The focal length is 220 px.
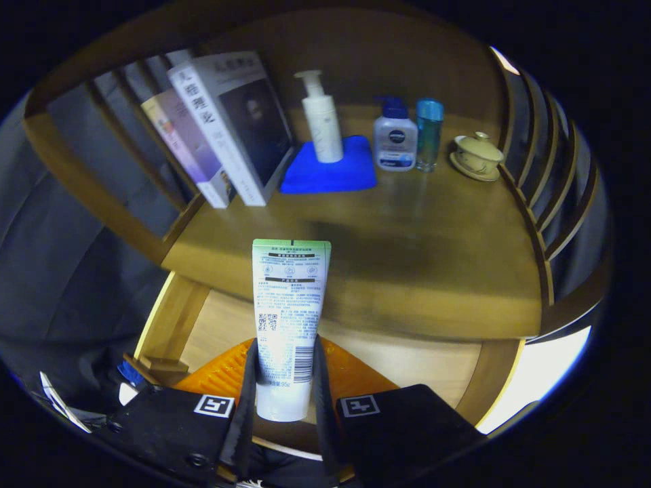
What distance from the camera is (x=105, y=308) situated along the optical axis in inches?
18.75

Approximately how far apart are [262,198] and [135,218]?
18.4 centimetres

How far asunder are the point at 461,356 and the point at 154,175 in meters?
0.54

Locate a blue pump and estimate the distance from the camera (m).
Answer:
(394, 139), 0.257 m

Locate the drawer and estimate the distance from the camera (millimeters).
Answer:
(394, 366), 257 millimeters

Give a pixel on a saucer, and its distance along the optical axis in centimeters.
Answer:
(471, 174), 27.2 centimeters

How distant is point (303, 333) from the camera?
11.3cm

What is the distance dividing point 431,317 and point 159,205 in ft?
2.92

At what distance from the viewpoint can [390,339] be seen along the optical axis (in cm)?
28.3

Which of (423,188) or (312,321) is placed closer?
(312,321)

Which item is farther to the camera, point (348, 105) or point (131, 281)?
point (131, 281)

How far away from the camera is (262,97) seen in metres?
0.24

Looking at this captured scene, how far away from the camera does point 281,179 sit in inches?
12.99

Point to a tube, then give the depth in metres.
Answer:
(289, 312), 0.110 metres

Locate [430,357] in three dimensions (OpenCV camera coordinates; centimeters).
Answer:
(16.1, 18.2, 25.5)

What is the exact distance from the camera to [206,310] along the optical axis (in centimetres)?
34.6

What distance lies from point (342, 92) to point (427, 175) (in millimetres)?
205

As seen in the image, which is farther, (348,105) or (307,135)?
(307,135)

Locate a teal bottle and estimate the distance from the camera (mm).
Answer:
(429,132), 236 mm

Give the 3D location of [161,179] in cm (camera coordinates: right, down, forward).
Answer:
(-23.1, -11.1, 24.3)

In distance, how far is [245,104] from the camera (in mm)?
208

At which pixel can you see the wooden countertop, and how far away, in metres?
(394, 271), 0.224 metres

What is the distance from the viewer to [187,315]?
0.31 metres
